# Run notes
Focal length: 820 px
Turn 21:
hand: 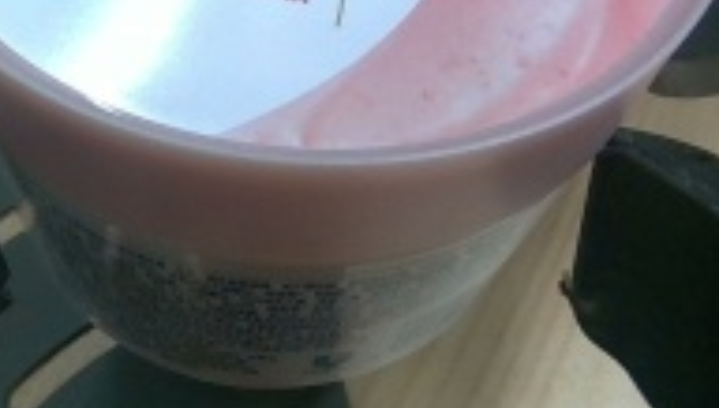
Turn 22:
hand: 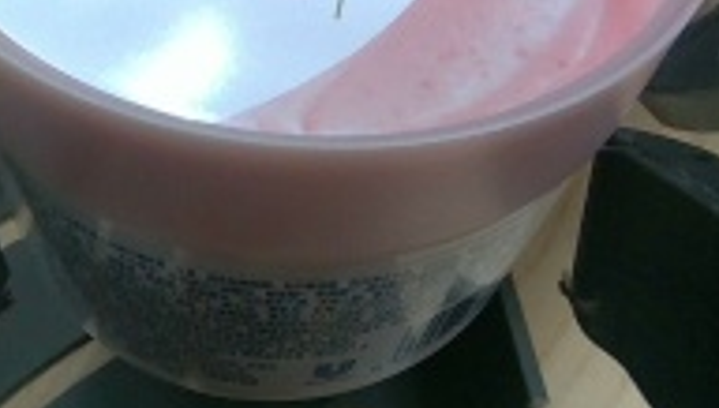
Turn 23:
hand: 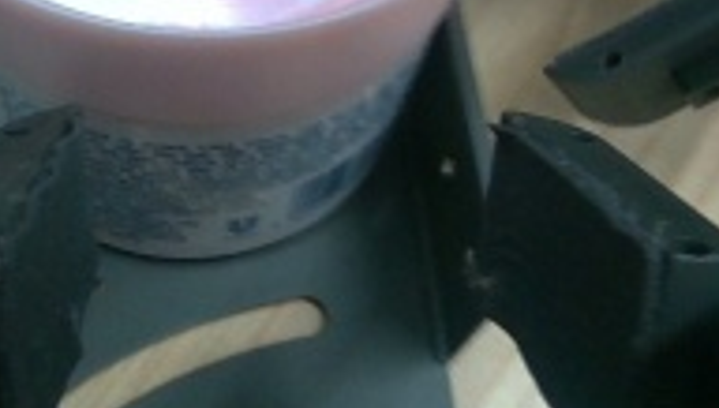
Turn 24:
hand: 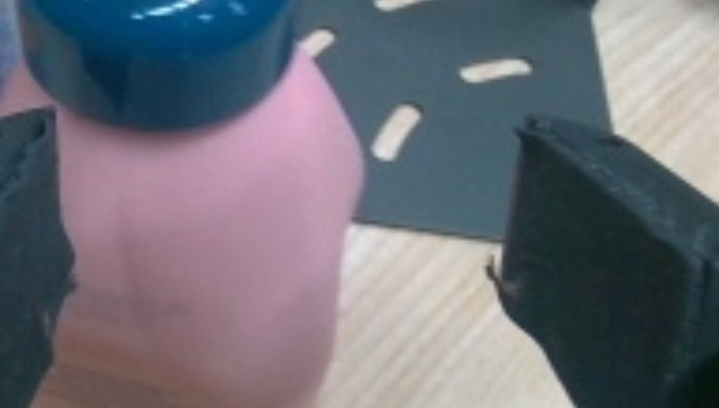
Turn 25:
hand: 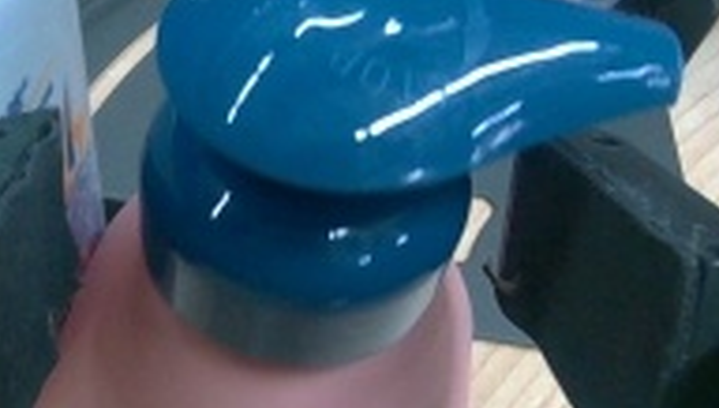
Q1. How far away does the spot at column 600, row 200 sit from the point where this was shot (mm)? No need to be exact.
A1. 87 mm

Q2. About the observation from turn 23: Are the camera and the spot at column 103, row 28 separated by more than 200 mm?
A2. no

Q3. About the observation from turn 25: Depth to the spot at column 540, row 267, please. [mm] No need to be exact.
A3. 99 mm

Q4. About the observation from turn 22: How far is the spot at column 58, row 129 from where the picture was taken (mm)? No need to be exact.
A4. 65 mm

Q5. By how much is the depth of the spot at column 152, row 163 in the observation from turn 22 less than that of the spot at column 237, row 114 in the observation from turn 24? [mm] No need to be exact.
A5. 48 mm

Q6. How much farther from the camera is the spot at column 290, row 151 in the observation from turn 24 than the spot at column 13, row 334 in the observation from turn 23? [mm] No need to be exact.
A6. 49 mm

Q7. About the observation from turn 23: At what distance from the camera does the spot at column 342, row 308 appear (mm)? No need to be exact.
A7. 163 mm

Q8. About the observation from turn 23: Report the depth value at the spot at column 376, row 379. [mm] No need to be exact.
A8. 158 mm

